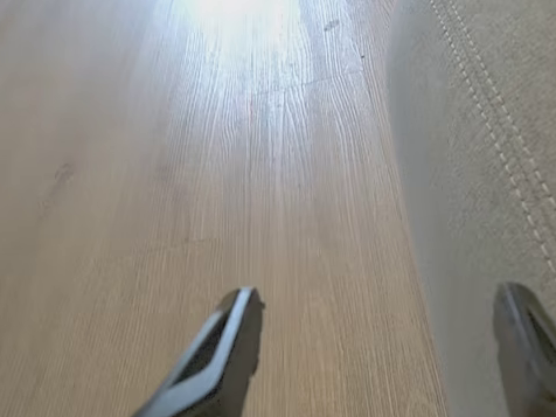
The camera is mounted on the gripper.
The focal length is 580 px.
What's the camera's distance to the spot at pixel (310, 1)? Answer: 42.4 in
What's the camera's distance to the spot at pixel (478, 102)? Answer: 8.8 in
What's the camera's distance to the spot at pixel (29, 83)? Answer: 45.3 in
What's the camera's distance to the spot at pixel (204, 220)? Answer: 28.4 in
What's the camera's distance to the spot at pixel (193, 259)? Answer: 26.7 in
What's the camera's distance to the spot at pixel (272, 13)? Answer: 42.6 in
